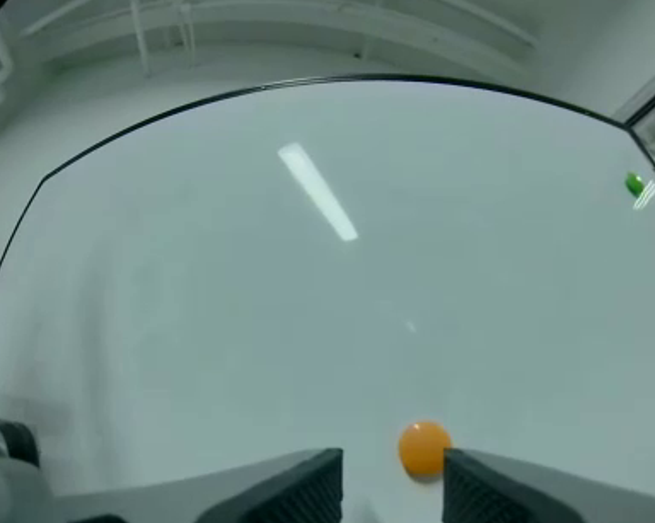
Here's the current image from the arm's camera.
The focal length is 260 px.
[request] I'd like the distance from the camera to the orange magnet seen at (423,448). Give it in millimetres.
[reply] about 107 millimetres
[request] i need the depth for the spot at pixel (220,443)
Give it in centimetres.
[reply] about 13.4 centimetres
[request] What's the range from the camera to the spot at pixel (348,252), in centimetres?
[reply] about 18.2 centimetres
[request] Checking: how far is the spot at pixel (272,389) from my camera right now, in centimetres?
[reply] about 14.5 centimetres
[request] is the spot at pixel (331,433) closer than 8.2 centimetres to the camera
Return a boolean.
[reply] false
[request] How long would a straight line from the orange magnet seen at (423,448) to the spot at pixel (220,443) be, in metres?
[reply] about 0.124 metres
